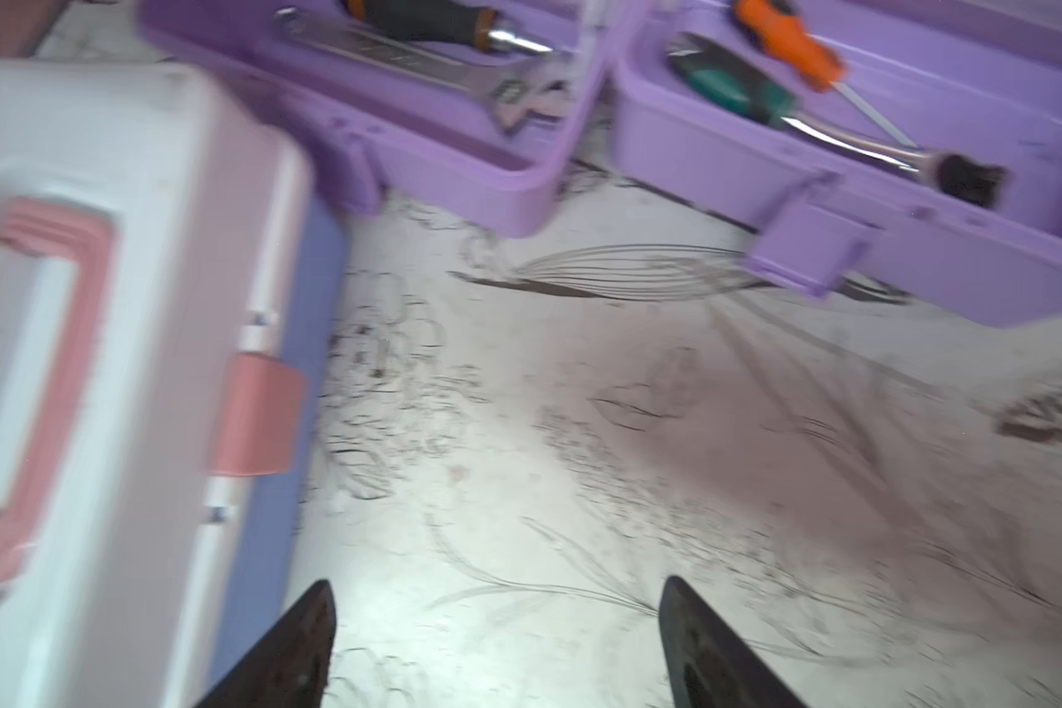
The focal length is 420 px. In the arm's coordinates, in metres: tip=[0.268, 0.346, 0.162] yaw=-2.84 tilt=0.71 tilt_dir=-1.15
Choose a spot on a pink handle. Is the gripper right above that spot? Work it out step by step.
Pink handle: at (35, 221)
Going straight down, the gripper lands at: (524, 528)
Gap right in the image ~ -0.182 m
Gap up in the image ~ 0.112 m
Image right, in the arm's axes = (cos(yaw), sin(yaw)) = (cos(-2.84), sin(-2.84)) = (-0.955, -0.297)
Image up, in the arm's axes = (-sin(yaw), cos(yaw)) = (0.297, -0.955)
Move = gap right * image right + gap up * image up = -0.182 * (-0.955, -0.297) + 0.112 * (0.297, -0.955) = (0.207, -0.053) m
Goal = tip + move = (0.268, 0.346) + (0.207, -0.053) = (0.475, 0.293) m
Length of the move = sqrt(0.207**2 + (-0.053)**2) = 0.214 m
Lined up (within 0.02 m)? 0.214 >= 0.02, so no
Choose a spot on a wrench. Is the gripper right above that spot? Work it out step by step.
Wrench: at (520, 89)
Going straight down, the gripper lands at: (524, 528)
Gap right in the image ~ -0.001 m
Gap up in the image ~ 0.264 m
Image right, in the arm's axes = (cos(yaw), sin(yaw)) = (cos(-2.84), sin(-2.84)) = (-0.955, -0.297)
Image up, in the arm's axes = (-sin(yaw), cos(yaw)) = (0.297, -0.955)
Move = gap right * image right + gap up * image up = -0.001 * (-0.955, -0.297) + 0.264 * (0.297, -0.955) = (0.079, -0.252) m
Goal = tip + move = (0.268, 0.346) + (0.079, -0.252) = (0.347, 0.094) m
Length of the move = sqrt(0.079**2 + (-0.252)**2) = 0.264 m
Lined up (within 0.02 m)? 0.264 >= 0.02, so no
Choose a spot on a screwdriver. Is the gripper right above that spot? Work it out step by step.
Screwdriver: at (794, 48)
Going straight down, the gripper lands at: (524, 528)
Gap right in the image ~ 0.173 m
Gap up in the image ~ 0.274 m
Image right, in the arm's axes = (cos(yaw), sin(yaw)) = (cos(-2.84), sin(-2.84)) = (-0.955, -0.297)
Image up, in the arm's axes = (-sin(yaw), cos(yaw)) = (0.297, -0.955)
Move = gap right * image right + gap up * image up = 0.173 * (-0.955, -0.297) + 0.274 * (0.297, -0.955) = (-0.084, -0.313) m
Goal = tip + move = (0.268, 0.346) + (-0.084, -0.313) = (0.184, 0.033) m
Length of the move = sqrt((-0.084)**2 + (-0.313)**2) = 0.324 m
Lined up (within 0.02 m)? 0.324 >= 0.02, so no
